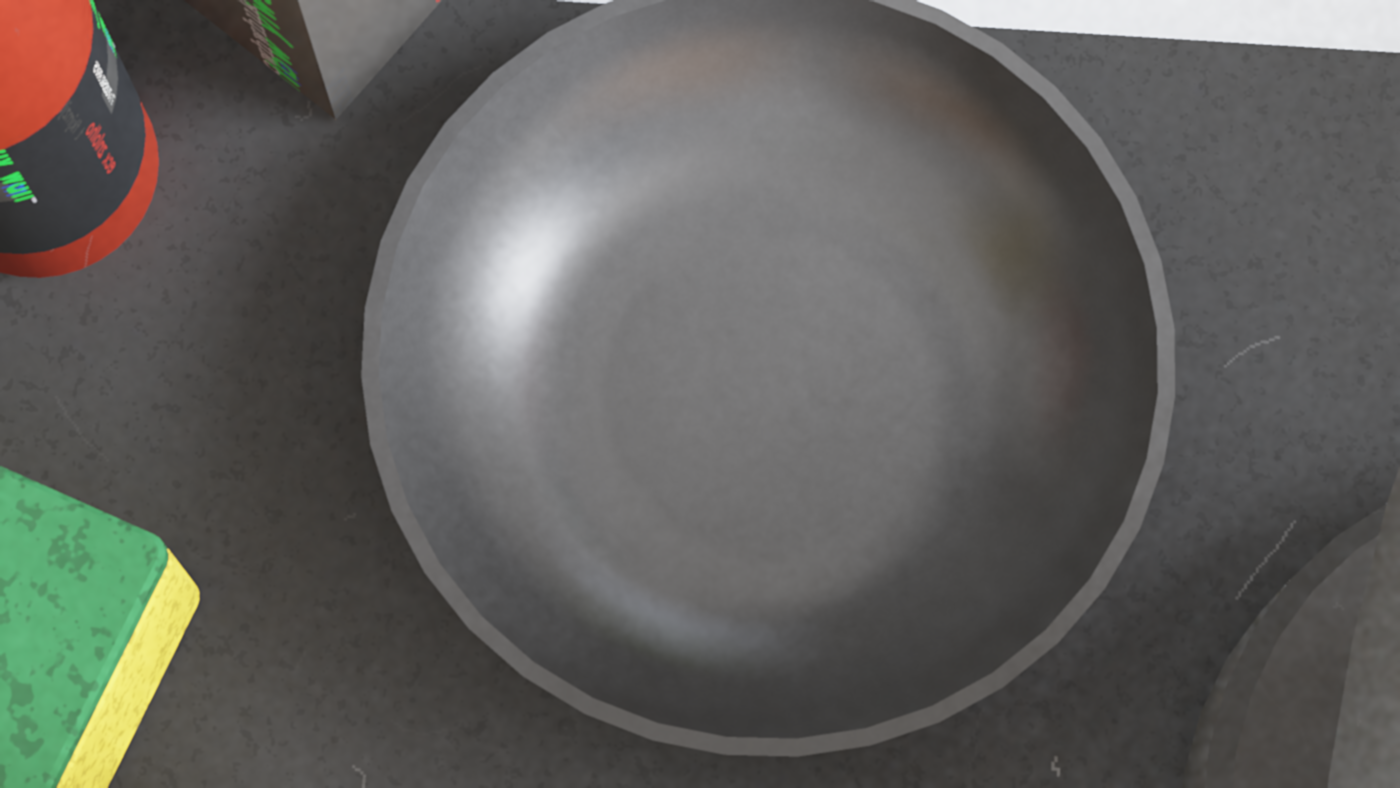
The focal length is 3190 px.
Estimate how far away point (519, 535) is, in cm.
56.4
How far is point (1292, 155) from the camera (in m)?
0.59
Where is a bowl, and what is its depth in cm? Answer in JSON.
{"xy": [768, 368], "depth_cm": 57.9}
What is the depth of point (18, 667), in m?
0.53
